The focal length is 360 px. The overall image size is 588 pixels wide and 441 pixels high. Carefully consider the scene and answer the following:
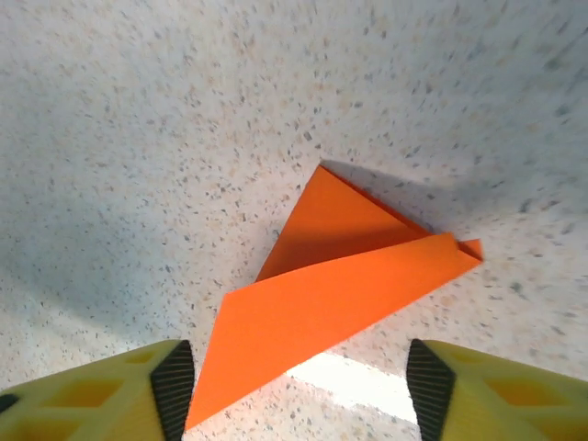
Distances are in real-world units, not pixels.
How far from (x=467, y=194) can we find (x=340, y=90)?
7.3 cm

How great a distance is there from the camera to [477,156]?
144 millimetres

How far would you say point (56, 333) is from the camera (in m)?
0.295

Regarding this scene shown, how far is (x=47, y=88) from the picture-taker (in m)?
0.274

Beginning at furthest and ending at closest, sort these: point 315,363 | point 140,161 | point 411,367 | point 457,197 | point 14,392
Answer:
point 140,161 → point 315,363 → point 457,197 → point 411,367 → point 14,392

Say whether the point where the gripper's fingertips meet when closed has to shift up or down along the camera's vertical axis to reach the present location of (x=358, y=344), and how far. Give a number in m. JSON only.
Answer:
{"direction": "down", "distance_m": 0.024}

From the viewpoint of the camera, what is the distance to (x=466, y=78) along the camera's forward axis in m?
0.143

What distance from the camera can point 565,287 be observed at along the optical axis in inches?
5.26

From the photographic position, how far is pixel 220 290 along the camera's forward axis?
0.690 feet

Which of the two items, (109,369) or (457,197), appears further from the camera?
(457,197)

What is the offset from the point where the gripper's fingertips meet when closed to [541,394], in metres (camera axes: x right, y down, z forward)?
(0.043, -0.004, -0.028)

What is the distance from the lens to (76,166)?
265 mm

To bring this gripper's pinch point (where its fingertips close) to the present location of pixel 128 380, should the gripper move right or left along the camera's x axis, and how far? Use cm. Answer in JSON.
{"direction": "left", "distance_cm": 3.3}

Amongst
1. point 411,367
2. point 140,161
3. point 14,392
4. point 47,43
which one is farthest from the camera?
point 47,43

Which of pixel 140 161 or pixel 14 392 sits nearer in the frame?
pixel 14 392

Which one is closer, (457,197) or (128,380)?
(128,380)

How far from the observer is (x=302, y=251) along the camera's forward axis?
18.1 cm

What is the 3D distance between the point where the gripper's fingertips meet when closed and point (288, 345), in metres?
0.086

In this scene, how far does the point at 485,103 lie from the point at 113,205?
9.09 inches

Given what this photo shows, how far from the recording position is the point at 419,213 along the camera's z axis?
0.511 ft

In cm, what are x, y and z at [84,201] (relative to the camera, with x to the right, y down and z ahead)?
(-15.5, -1.7, 26.3)

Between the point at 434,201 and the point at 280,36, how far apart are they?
11.1 centimetres

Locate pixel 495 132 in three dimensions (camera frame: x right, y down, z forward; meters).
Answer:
(0.079, -0.036, 0.140)

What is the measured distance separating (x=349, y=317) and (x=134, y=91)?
19.3 cm

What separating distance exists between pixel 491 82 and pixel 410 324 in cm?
10.6

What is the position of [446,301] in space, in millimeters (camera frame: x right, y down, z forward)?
(65, 33, 153)

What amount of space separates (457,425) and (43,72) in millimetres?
342
